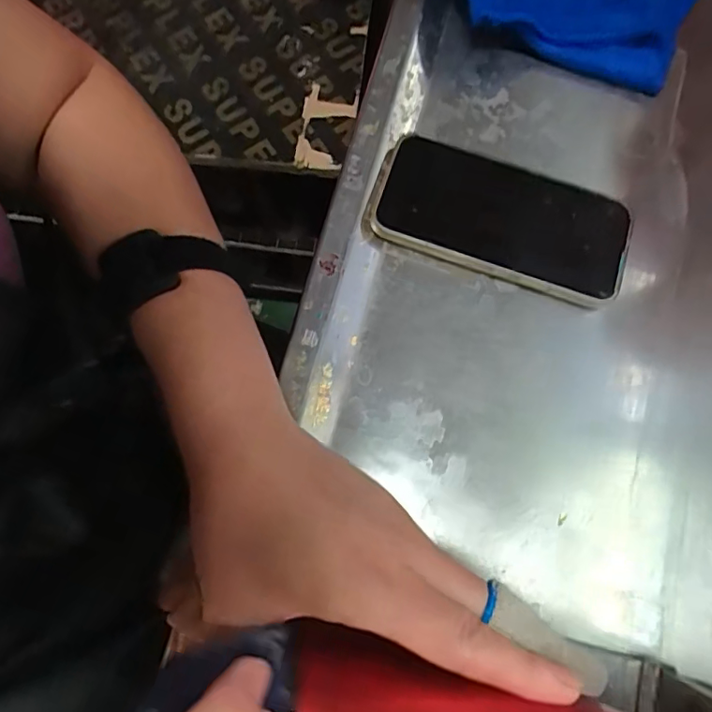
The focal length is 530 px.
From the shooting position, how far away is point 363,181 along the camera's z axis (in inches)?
13.12

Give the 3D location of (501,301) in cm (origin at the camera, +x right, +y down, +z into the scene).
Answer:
(9.0, -3.4, 32.8)

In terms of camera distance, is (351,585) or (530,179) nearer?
(351,585)

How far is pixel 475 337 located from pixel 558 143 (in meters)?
0.161

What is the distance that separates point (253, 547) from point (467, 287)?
20.8 cm

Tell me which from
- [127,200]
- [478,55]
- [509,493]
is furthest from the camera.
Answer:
[478,55]

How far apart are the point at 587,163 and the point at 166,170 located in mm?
285

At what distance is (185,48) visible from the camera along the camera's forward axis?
552 mm

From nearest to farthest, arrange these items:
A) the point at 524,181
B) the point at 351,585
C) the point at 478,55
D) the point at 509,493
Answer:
the point at 351,585, the point at 509,493, the point at 524,181, the point at 478,55

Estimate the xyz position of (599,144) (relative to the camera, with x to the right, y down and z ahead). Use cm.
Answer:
(17.1, -14.9, 37.2)

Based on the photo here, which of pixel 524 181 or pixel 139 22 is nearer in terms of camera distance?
pixel 524 181

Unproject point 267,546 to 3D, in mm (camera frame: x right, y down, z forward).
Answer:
(-32, 68, 189)

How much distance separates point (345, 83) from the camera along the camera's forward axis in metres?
0.533

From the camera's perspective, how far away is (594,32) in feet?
1.199

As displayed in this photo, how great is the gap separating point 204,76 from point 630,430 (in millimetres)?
514

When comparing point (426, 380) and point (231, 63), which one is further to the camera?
point (231, 63)

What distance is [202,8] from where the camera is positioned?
557 mm

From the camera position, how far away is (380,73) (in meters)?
0.351

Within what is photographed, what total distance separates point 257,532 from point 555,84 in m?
0.350

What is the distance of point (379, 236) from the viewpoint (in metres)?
0.331

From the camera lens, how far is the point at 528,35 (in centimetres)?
35.3

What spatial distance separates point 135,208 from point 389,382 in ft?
0.535

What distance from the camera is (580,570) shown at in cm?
29.1
